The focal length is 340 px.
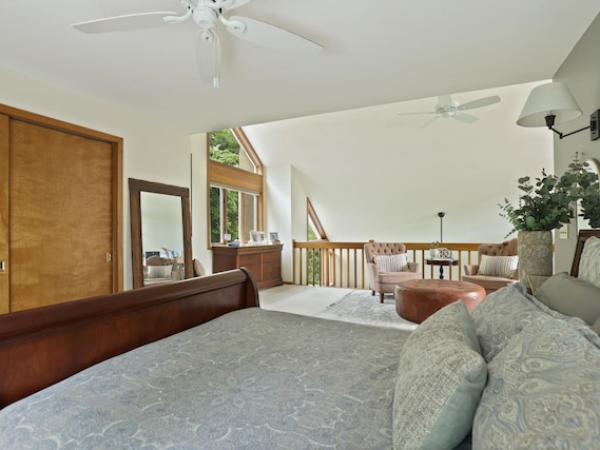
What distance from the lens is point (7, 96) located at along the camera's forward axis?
2533mm

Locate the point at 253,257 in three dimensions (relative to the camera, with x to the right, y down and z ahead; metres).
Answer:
(-0.80, 0.56, 5.89)

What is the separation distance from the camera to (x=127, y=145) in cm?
346

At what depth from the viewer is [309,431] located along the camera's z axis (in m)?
0.90

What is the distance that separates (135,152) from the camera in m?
3.56

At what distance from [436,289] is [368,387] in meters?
2.60

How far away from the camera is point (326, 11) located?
6.25ft

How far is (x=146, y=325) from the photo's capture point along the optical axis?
1.75m

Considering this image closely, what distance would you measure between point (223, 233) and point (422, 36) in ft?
15.3

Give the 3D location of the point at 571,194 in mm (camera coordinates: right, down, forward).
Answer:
(1521, -172, 1952)

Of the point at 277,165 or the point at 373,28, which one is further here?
the point at 277,165

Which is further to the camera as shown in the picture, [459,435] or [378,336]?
[378,336]

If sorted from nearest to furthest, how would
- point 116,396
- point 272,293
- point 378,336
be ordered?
point 116,396 → point 378,336 → point 272,293

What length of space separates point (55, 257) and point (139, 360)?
2.05 meters

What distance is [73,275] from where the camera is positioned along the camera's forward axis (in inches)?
117

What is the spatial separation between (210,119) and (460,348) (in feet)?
11.5

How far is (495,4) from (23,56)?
301cm

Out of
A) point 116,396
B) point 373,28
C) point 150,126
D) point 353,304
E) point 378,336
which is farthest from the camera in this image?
point 353,304

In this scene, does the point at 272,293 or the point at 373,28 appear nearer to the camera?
the point at 373,28

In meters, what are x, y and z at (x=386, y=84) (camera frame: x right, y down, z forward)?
(0.71, -1.16, 2.85)

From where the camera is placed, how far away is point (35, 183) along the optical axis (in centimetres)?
270

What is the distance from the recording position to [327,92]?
3.00m

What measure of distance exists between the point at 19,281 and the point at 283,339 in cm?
227
